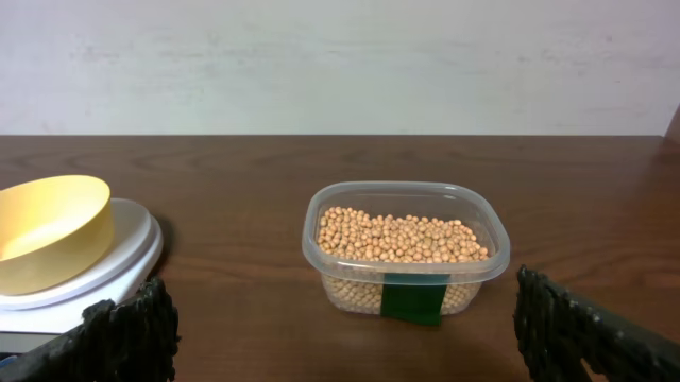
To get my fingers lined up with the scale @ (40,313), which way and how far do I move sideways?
left: 9.1 inches
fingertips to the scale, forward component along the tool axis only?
5.1 inches
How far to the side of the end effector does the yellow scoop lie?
left: 10.4 inches
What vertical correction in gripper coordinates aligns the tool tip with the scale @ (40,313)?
down: 5.1 inches
